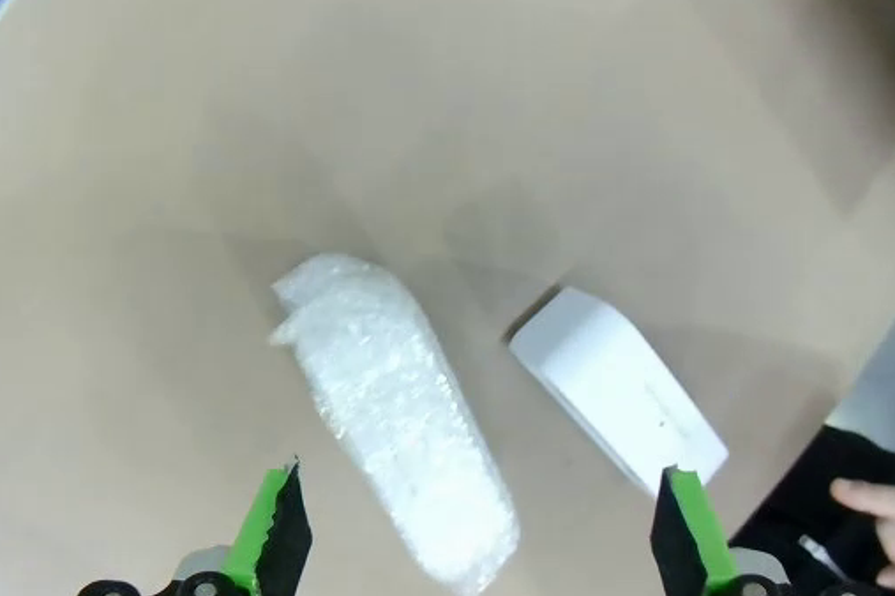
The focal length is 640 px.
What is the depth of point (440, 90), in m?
0.317
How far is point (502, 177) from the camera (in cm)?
33.6
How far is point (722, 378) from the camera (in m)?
0.408
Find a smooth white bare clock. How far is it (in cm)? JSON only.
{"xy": [616, 387], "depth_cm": 30.1}
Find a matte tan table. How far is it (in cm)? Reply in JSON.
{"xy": [147, 217], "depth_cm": 29.4}
